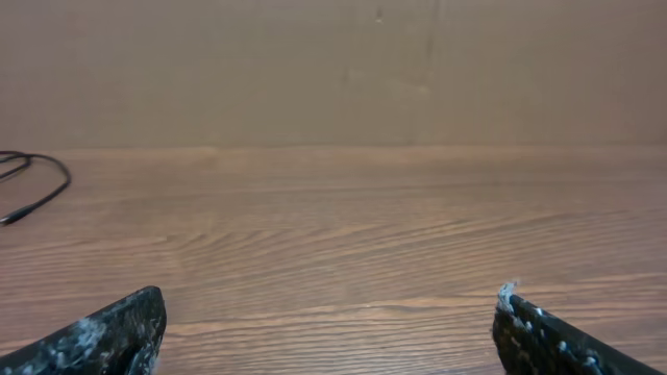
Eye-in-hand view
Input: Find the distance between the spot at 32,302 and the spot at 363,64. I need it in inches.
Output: ~20.8 in
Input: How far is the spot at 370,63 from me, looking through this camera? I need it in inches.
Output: Roughly 22.9 in.
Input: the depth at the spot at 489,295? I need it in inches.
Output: It's 13.2 in away.
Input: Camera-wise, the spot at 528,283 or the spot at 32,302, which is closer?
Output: The spot at 32,302.
